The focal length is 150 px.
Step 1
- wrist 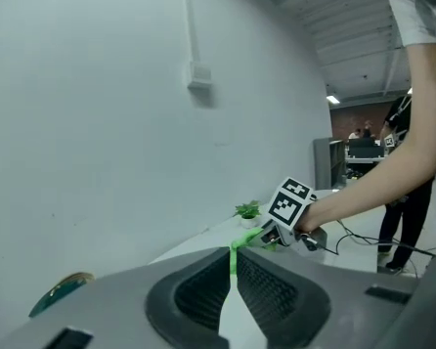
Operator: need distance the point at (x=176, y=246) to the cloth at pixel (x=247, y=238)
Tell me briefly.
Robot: Estimated: 272 millimeters.
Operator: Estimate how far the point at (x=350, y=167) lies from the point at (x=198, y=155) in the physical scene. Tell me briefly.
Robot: Roughly 4058 millimeters in a straight line.
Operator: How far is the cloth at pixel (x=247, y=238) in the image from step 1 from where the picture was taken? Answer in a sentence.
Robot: I'd estimate 363 millimeters.
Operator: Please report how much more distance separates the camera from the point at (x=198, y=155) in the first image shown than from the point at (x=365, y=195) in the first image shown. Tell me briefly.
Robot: Roughly 332 millimeters farther from the camera.
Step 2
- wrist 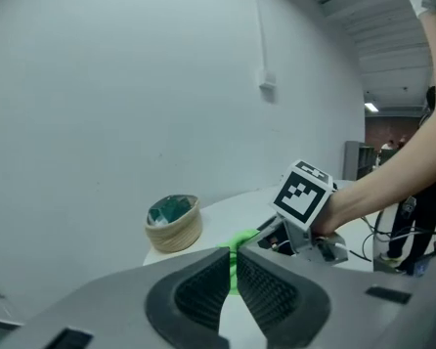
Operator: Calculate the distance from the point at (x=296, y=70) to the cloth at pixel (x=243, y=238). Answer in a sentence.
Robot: I get 1049 millimeters.
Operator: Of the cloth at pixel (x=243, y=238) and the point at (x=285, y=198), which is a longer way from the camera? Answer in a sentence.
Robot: The cloth at pixel (x=243, y=238) is the farther one.
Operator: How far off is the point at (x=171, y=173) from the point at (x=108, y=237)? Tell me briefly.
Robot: Looks like 367 millimeters.
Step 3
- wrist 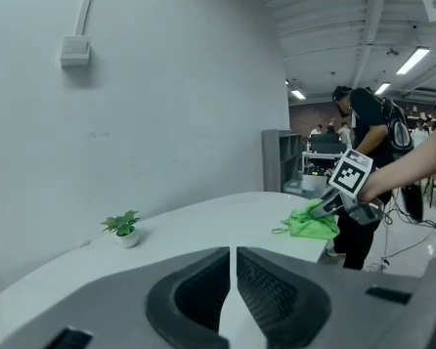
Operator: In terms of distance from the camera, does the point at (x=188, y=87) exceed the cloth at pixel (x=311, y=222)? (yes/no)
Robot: Yes.
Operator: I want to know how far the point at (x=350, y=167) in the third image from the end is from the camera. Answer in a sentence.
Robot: The point at (x=350, y=167) in the third image from the end sits about 2839 millimeters away.
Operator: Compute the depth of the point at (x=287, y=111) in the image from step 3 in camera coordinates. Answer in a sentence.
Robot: I'd say 1608 millimeters.
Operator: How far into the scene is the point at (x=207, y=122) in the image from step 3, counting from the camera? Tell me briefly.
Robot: Somewhere near 711 millimeters.
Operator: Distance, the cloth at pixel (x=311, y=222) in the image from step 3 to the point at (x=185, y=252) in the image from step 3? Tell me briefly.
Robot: About 342 millimeters.
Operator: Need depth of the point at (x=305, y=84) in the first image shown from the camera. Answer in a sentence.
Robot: The depth is 1095 millimeters.
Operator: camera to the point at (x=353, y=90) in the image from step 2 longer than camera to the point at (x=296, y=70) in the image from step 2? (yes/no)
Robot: Yes.
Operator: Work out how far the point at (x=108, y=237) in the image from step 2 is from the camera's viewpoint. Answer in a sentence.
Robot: I'd say 500 millimeters.
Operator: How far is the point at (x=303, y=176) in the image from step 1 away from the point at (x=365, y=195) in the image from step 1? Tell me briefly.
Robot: Around 958 millimeters, point to point.
